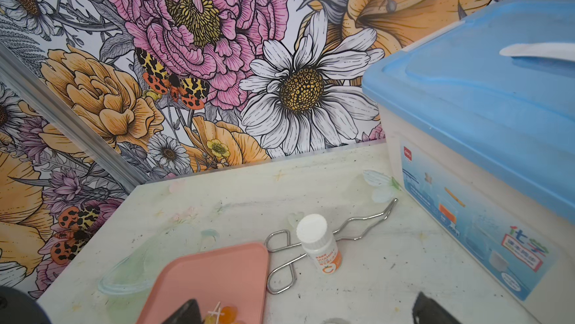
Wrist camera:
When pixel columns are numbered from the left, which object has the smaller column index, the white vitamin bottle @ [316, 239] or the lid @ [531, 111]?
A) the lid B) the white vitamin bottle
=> B
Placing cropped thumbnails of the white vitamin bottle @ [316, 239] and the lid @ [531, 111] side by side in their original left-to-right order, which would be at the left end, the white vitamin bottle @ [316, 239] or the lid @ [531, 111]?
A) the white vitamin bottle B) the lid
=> A
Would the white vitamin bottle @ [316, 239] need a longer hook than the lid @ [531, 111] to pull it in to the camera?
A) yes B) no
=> A
